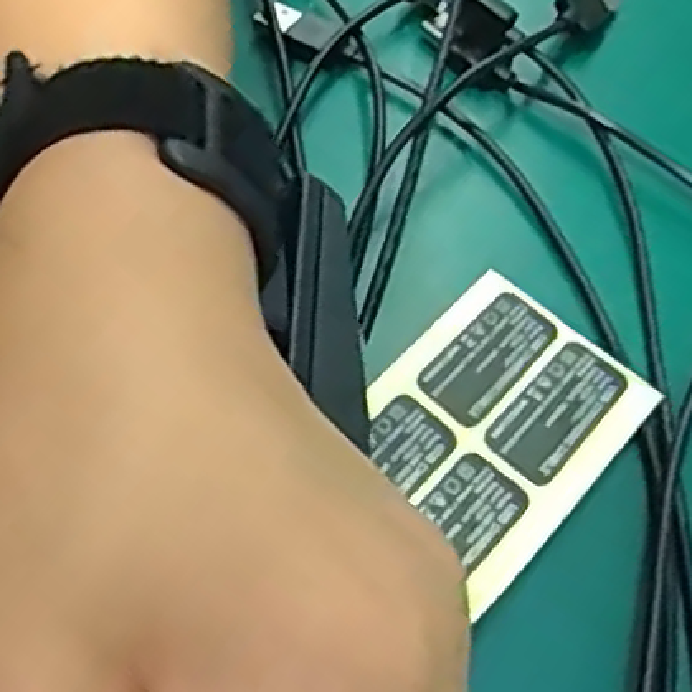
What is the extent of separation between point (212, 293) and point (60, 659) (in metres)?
0.061

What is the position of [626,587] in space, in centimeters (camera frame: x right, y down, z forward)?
(5.9, 5.0, 23.4)

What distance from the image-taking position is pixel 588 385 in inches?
9.92

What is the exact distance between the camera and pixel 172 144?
0.177 m

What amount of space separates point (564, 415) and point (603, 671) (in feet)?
0.178

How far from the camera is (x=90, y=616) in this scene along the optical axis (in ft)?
0.402

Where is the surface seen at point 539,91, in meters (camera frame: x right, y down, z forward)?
(0.056, -0.074, 0.298)

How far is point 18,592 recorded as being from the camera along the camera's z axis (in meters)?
0.124

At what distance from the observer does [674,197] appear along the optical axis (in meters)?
0.288

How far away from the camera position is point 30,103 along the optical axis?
17.8cm

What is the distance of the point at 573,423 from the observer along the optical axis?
9.73 inches

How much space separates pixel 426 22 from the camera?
0.309 metres

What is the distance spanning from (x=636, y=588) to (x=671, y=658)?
0.58 inches

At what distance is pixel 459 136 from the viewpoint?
0.967 ft

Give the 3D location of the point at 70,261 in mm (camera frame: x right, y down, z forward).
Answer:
(-43, -13, 161)
